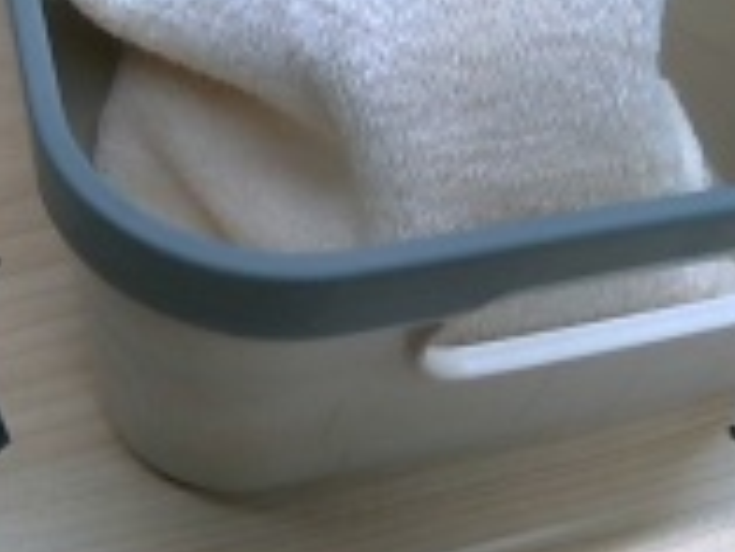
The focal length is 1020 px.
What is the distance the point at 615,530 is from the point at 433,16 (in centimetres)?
12.2

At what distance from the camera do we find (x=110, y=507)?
0.671ft

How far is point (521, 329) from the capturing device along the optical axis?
0.598 feet

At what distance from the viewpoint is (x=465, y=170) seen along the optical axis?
167 millimetres

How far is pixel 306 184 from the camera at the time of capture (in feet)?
0.61

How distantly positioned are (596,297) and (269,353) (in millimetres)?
63

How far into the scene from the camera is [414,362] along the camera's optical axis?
0.17 m

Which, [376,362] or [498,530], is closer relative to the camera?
[376,362]

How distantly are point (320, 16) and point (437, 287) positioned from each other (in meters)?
0.05

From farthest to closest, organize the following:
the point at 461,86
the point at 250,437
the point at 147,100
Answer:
the point at 147,100
the point at 250,437
the point at 461,86

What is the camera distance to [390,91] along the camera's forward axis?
0.528ft

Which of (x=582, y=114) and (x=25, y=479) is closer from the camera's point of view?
(x=582, y=114)

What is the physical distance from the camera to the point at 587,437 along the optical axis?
237mm

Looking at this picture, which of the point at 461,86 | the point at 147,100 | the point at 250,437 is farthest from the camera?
the point at 147,100

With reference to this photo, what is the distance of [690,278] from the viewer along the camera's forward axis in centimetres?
19.7

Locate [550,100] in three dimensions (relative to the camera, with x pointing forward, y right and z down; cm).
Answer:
(16.2, 2.8, -2.8)

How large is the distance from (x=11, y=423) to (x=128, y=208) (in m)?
0.10

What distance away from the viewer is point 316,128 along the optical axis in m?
0.17

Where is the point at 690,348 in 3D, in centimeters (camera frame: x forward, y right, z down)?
(20.1, 6.1, 1.3)

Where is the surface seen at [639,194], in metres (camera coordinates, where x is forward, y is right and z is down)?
(0.172, 0.044, -0.014)

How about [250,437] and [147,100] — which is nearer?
[250,437]

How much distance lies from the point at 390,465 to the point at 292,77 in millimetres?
90
